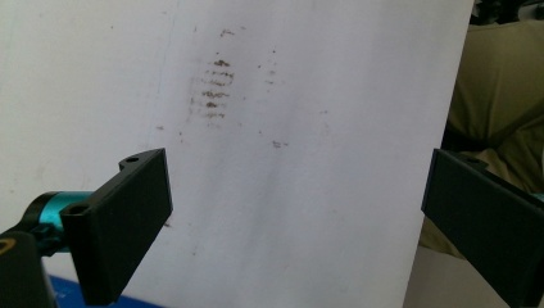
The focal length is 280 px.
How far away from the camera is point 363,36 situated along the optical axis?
0.285 m

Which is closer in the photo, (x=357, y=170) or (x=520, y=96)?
(x=357, y=170)

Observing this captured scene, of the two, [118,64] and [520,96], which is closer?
[118,64]

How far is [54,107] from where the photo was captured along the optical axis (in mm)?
304

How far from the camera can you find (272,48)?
0.290 metres

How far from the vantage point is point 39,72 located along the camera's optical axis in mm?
305

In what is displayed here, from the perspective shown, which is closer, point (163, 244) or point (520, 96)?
point (163, 244)

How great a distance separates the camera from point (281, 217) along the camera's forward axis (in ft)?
0.946

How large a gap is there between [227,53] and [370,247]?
0.817 ft

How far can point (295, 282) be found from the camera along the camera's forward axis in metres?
0.287

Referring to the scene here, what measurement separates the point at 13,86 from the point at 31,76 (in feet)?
0.077

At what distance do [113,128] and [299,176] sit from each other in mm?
206

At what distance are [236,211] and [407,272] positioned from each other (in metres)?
0.185

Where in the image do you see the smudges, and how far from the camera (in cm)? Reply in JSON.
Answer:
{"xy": [214, 90], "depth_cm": 29.3}

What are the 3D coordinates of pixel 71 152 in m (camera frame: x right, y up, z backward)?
(-0.220, 0.002, -0.302)

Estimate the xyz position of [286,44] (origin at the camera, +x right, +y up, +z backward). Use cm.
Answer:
(1.5, 11.4, -29.0)

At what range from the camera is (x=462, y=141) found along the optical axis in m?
0.475

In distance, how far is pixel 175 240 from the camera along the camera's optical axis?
0.966 ft
